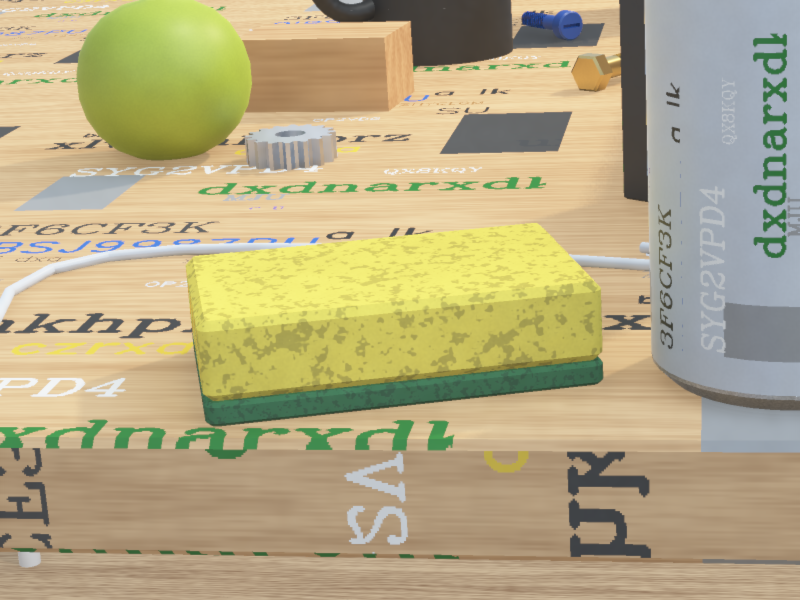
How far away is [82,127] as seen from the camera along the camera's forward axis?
78.7cm

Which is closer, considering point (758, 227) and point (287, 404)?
point (758, 227)

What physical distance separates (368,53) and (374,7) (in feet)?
0.407

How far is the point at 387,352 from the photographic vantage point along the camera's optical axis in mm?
424

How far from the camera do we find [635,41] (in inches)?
23.11

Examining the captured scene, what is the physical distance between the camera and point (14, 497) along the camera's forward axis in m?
0.428

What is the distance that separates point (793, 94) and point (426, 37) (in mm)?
508

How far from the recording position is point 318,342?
1.380 ft

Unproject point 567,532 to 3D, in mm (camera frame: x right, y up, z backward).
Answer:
(38, -52, -407)

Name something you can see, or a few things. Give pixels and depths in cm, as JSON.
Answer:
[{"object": "bolt", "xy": [559, 23], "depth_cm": 92.9}]

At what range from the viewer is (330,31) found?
2.617 feet

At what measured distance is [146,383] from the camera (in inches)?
17.96

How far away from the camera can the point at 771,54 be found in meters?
0.385

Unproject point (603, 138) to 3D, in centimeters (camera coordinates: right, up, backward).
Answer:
(7.9, 6.3, -70.3)

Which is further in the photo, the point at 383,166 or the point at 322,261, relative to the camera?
the point at 383,166

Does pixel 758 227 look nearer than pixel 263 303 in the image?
Yes

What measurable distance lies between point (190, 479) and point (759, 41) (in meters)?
0.161

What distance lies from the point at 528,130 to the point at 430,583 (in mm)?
1569
